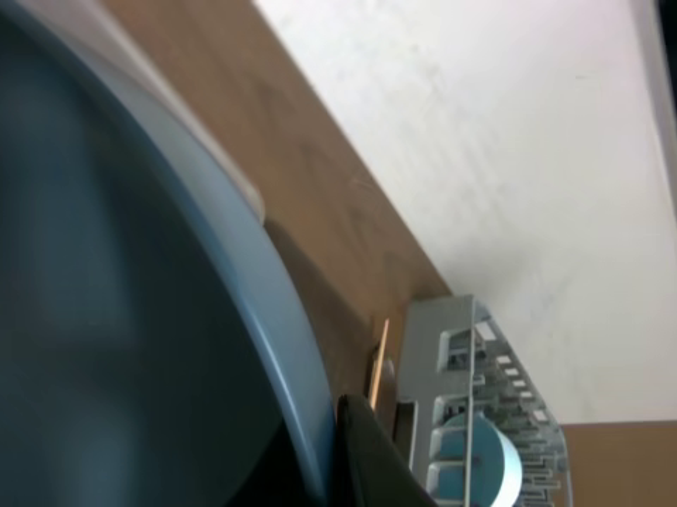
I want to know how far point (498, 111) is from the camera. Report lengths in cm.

About 58.3 centimeters.

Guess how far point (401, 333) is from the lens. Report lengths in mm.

That's 649 millimeters.

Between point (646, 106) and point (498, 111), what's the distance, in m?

They're about 0.166 meters apart.

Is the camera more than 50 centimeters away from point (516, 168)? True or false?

true

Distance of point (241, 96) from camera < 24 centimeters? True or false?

false

